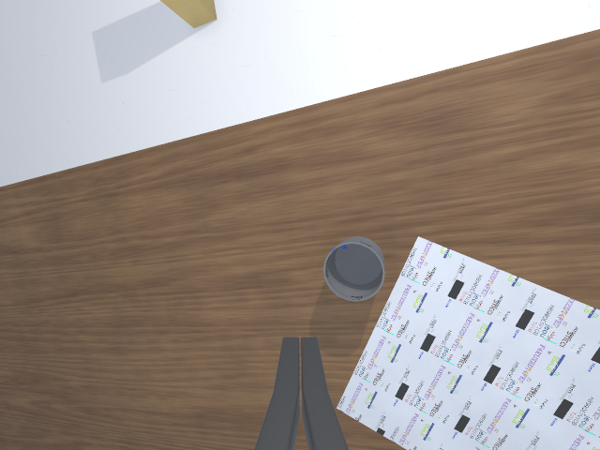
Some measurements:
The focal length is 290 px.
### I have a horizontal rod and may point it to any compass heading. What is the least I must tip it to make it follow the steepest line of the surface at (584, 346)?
0 deg.

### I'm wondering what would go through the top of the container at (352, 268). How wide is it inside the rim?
0.05 m.

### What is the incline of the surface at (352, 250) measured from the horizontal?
0 deg.

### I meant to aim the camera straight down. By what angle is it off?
19 deg.

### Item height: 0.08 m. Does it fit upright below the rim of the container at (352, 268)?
No.

